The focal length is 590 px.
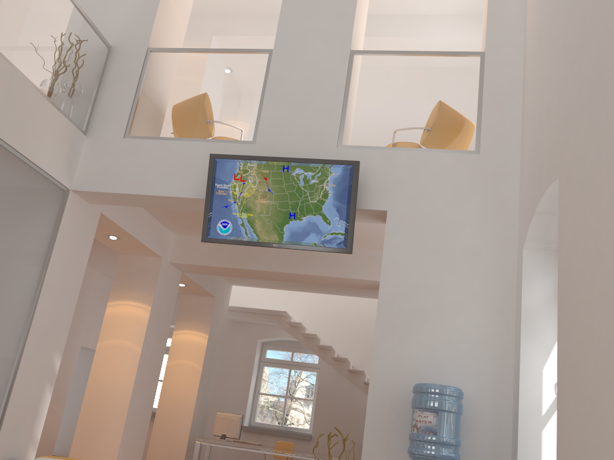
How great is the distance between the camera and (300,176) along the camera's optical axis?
5.29 m

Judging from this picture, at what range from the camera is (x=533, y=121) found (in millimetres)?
4591

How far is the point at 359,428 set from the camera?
1075 cm

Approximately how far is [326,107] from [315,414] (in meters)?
6.98

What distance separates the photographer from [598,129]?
2612 millimetres

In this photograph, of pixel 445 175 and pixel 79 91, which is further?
pixel 79 91

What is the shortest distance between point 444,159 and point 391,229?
0.82 meters

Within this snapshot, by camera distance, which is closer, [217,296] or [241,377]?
[217,296]

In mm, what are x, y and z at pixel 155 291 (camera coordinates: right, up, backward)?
(-2008, -815, -7888)

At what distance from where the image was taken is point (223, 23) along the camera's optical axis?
9.23m

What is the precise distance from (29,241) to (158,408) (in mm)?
4998

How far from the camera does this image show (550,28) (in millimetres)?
4135

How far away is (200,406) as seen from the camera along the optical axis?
9718 mm

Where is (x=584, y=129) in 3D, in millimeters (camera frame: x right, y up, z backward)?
(1355, 489, -2865)

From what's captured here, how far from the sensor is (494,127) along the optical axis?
17.6 ft

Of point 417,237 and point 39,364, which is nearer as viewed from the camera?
point 417,237

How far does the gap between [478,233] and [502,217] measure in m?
0.25

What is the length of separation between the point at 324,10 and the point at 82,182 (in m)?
3.02

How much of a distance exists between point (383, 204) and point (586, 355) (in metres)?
2.93

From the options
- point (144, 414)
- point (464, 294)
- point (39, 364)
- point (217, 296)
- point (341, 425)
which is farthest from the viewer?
point (341, 425)

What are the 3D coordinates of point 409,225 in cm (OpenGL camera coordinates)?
(90, 4, -518)

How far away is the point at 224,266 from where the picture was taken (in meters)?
8.04

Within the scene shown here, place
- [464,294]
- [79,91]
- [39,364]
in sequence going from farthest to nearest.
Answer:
[79,91], [39,364], [464,294]
